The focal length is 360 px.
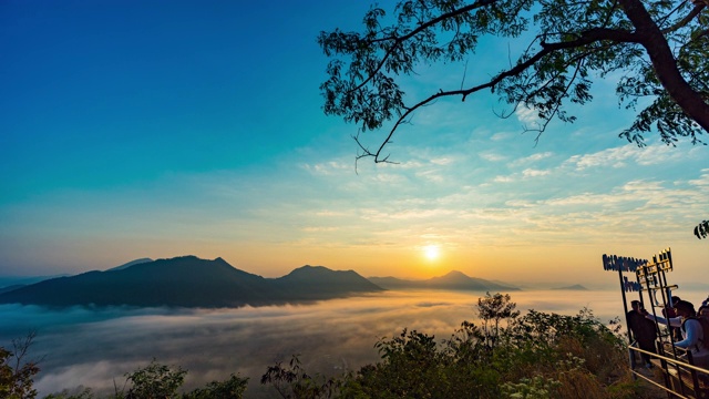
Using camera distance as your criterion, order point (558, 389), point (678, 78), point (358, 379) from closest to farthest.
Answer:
point (678, 78) < point (558, 389) < point (358, 379)

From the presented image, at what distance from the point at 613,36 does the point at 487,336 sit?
36.0 ft

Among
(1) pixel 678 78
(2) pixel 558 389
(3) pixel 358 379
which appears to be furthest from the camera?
(3) pixel 358 379

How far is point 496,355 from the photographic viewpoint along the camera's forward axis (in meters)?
11.4

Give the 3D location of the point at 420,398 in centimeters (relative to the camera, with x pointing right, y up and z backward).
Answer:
(149, -449, -811)

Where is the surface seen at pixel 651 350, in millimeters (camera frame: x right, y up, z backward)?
(7159, -3639, -8641)

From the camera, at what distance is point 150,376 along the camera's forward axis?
2452 centimetres

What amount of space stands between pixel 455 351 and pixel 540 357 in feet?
8.17

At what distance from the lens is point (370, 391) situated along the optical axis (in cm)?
854

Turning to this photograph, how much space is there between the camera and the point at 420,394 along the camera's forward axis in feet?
26.7

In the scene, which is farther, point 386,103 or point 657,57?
point 386,103

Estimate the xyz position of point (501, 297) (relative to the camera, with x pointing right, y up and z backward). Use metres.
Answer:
(6.17, -4.12, -15.09)

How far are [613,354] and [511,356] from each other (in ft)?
12.2

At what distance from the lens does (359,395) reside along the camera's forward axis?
7629 mm

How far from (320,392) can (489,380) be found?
4.34 m

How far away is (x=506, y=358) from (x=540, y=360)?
921mm

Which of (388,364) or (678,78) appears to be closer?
(678,78)

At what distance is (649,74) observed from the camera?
1057cm

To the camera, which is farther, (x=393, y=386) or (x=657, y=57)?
(x=393, y=386)

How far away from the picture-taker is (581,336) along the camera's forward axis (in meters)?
13.8

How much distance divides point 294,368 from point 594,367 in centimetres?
949

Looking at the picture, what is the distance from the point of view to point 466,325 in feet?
44.5

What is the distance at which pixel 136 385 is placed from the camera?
23703mm
